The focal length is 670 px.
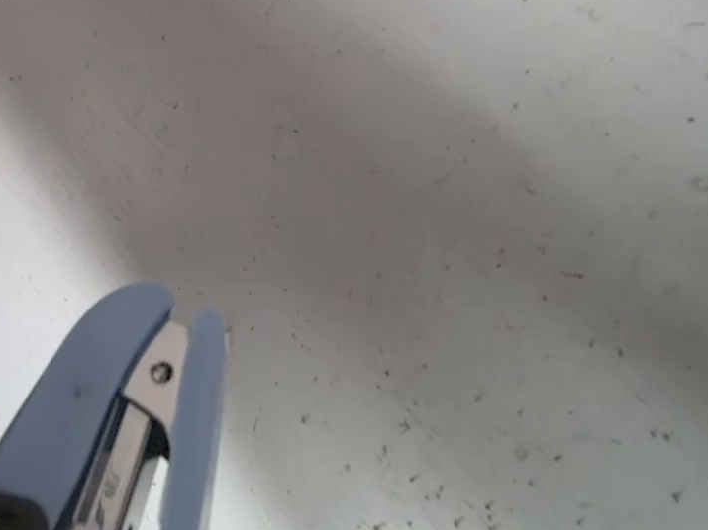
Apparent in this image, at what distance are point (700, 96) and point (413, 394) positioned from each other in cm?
10.0

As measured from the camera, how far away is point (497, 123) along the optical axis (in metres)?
0.21

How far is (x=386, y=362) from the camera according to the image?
0.21 meters

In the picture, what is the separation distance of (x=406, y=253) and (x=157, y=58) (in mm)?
128

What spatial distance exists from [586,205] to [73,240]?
19.2 centimetres

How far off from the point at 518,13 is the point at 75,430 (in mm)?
166

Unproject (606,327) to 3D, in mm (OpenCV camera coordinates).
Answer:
(60, 15, 192)

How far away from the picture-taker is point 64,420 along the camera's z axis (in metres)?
0.10

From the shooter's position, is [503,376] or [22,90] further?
[22,90]

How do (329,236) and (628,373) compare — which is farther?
(329,236)

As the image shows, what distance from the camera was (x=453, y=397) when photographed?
205mm

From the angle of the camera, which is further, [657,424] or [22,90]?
[22,90]

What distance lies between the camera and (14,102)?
0.29m

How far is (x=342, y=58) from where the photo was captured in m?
0.23

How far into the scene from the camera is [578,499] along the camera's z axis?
191 millimetres

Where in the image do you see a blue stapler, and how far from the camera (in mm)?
(100, 397), 102 mm

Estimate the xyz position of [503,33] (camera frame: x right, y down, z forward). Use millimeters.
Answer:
(39, -62, 208)

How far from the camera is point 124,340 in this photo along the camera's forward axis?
0.11m
